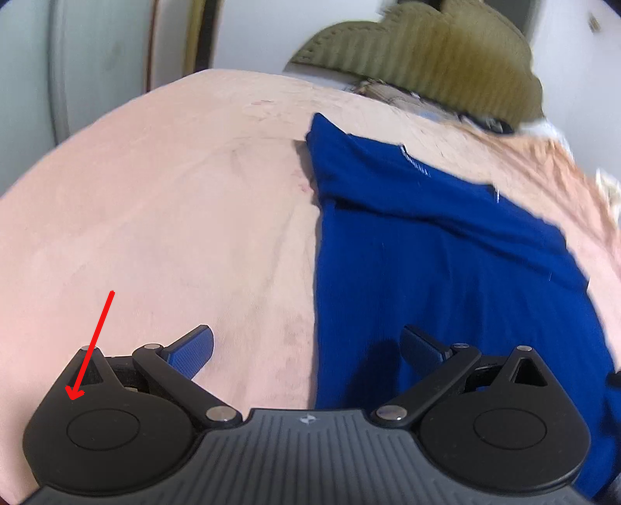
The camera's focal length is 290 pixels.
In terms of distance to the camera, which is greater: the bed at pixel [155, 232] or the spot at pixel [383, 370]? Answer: bed at pixel [155, 232]
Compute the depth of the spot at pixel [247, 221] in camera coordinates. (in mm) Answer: 211
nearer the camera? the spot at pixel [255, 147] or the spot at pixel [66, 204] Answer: spot at pixel [66, 204]
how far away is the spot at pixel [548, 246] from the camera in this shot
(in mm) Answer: 309
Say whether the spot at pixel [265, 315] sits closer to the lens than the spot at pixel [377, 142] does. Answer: yes
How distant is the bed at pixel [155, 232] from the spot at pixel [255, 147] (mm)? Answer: 168
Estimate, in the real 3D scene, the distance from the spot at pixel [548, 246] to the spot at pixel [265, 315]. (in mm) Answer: 407
